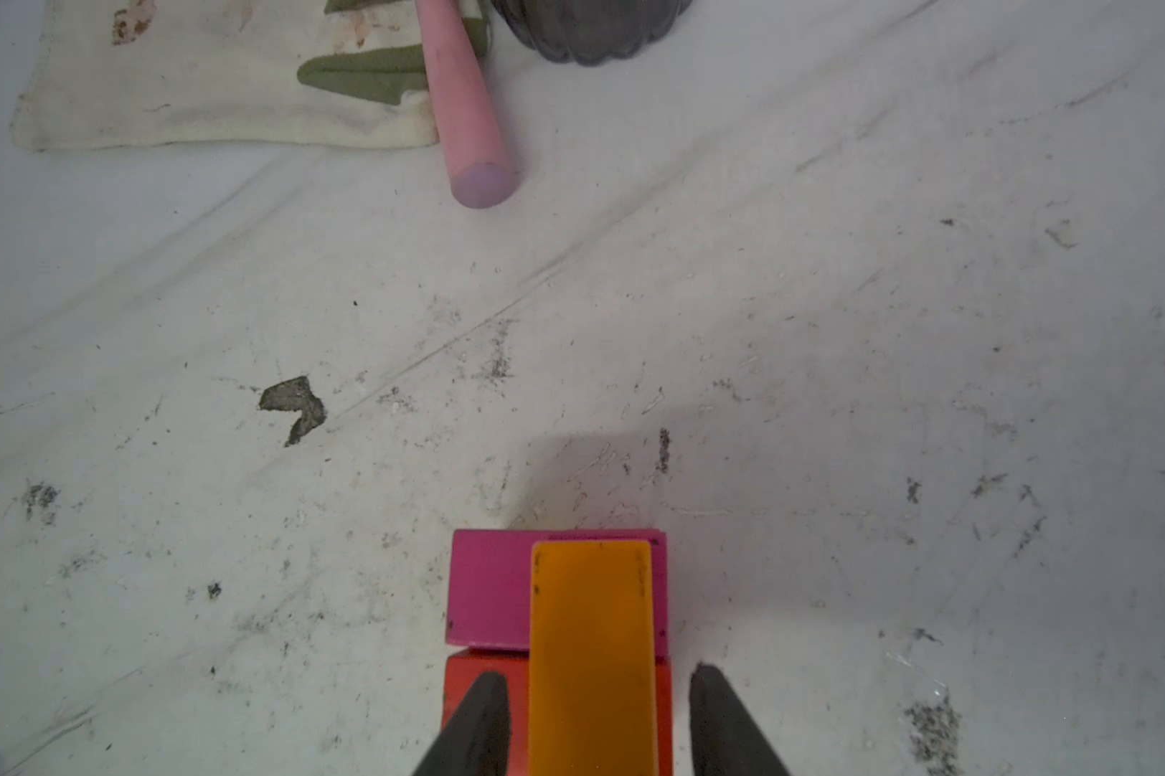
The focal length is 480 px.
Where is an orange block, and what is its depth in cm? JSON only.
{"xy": [594, 709], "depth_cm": 11.0}
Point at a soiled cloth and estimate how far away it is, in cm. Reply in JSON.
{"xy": [149, 69], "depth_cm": 25.0}
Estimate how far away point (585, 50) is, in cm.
21.3
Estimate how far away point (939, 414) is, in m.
0.168
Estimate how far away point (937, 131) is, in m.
0.191
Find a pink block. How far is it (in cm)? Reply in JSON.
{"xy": [488, 569], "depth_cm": 13.5}
